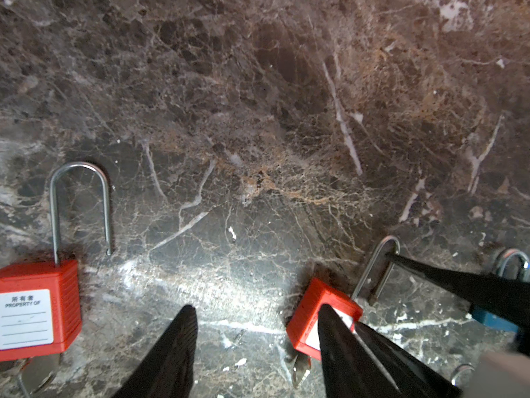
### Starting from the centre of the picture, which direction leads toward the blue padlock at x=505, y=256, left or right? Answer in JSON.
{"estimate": "right"}

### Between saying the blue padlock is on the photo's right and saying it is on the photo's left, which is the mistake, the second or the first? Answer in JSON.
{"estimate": "the second"}

